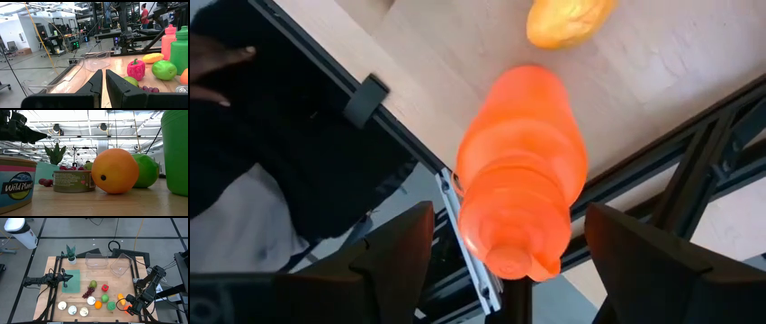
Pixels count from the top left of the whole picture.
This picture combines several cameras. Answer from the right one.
the black frame rail located at (407, 137) horizontal side vs hand: left
sideways move to the orange bottle located at (518, 180): 0.5 cm to the right
distance camera to the black frame rail located at (407, 137): 30.8 cm
the orange bottle located at (518, 180) offset above or below gripper aim (wrist camera): 0.9 cm up
fingertips to the orange bottle located at (518, 180) along approach axis: 0.9 cm
